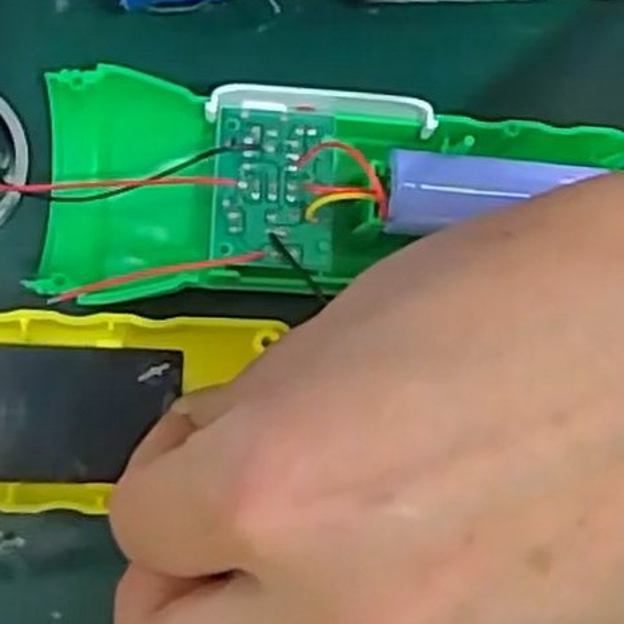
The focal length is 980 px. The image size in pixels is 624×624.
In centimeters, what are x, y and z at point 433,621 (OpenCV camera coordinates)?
(1.8, 4.5, 14.6)

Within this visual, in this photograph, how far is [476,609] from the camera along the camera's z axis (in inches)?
5.76

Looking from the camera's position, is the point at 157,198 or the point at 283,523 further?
the point at 157,198

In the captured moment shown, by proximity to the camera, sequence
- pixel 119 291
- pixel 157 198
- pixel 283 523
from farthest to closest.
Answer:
pixel 157 198 → pixel 119 291 → pixel 283 523

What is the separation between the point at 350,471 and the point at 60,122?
12.5 centimetres

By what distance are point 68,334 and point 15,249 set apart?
29 mm

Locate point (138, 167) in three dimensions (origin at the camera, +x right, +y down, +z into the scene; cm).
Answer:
(-4.2, -3.5, 23.3)

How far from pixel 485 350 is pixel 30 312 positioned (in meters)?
0.11

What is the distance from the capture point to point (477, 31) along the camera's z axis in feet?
0.82

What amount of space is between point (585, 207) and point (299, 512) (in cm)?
6.2

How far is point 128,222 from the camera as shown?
227 millimetres

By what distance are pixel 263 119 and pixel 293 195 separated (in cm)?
1.9

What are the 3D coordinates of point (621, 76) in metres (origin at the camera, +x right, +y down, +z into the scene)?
(0.078, -0.059, 0.248)

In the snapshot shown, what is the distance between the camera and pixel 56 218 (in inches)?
9.00

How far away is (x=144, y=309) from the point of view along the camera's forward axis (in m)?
0.21

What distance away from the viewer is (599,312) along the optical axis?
0.452ft

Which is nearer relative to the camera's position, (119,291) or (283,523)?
(283,523)

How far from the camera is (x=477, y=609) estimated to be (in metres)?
0.15

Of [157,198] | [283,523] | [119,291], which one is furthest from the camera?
[157,198]

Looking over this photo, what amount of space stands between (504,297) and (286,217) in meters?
0.08

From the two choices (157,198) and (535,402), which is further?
(157,198)

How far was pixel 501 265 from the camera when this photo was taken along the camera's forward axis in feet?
0.47

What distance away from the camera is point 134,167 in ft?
0.76
